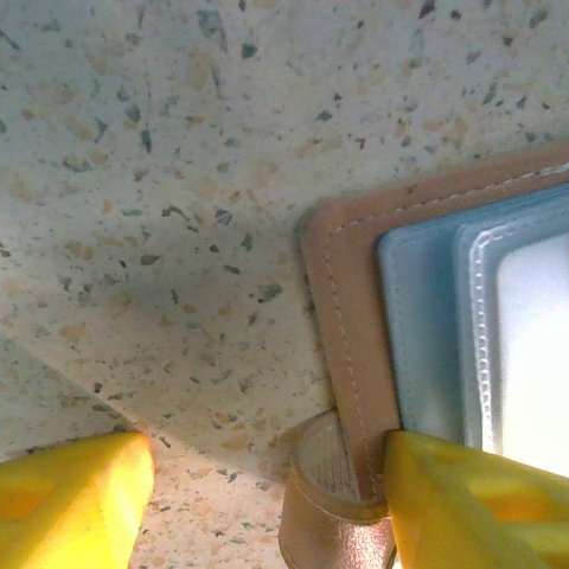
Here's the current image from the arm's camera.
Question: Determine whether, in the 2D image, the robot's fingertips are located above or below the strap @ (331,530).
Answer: above

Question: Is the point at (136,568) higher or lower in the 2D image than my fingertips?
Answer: lower

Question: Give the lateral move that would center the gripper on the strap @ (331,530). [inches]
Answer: right: 0.5 in

